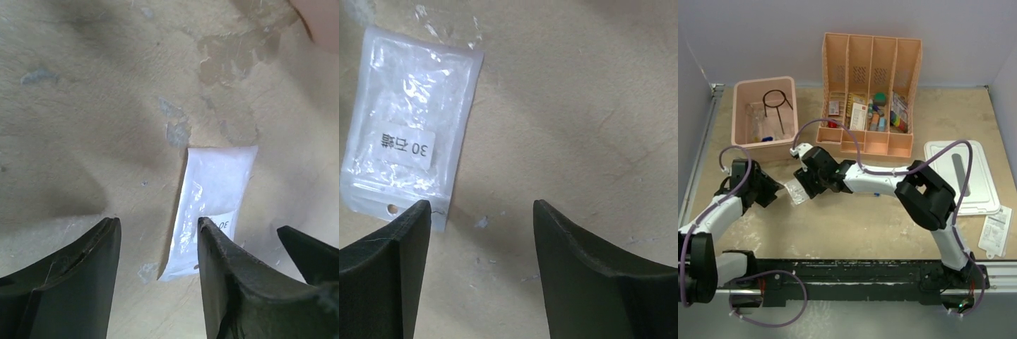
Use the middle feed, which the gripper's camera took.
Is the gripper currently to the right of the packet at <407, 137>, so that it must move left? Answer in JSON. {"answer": true}
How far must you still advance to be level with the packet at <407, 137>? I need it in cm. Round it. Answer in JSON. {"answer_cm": 3}
